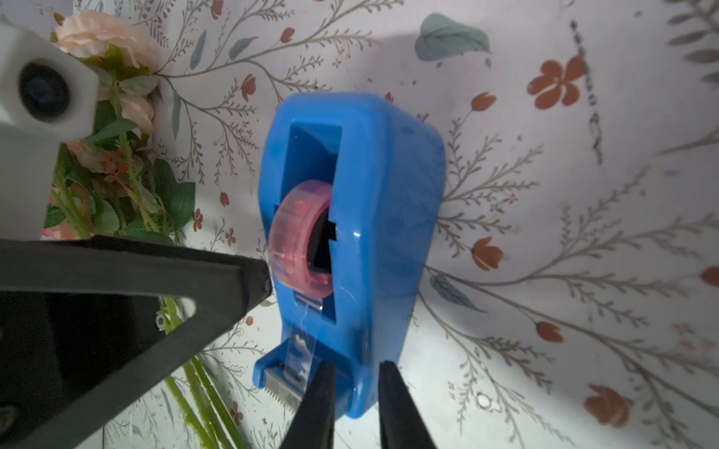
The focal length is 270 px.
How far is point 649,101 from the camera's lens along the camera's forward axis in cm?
8.3

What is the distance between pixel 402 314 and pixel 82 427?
10.4 cm

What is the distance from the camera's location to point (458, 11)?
0.112 metres

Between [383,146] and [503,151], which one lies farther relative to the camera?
[503,151]

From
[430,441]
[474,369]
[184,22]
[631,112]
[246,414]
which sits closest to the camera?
[430,441]

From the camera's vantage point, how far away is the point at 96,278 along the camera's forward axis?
74 millimetres

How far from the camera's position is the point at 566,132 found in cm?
9.4

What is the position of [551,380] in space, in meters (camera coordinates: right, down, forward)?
(0.067, 0.051, 0.097)

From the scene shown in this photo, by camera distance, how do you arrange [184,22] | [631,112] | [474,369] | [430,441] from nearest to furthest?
[430,441] → [631,112] → [474,369] → [184,22]

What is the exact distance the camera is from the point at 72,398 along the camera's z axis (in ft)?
0.267

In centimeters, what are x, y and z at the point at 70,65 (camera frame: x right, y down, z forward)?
(-11.1, -5.7, 10.3)

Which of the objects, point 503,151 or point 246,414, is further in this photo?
point 246,414

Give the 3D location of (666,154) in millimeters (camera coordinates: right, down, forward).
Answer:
(91, -19, 81)

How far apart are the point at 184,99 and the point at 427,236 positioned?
236 mm

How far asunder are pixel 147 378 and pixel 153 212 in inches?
6.98

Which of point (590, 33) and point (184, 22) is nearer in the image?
point (590, 33)

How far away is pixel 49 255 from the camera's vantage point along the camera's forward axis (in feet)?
0.232

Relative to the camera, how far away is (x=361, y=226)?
0.079 m

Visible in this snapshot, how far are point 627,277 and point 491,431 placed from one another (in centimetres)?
7.1

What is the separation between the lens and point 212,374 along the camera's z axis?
0.684 ft

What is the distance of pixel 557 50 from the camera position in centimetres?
9.5

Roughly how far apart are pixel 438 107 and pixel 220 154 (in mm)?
160

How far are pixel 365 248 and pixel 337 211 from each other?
0.044 feet
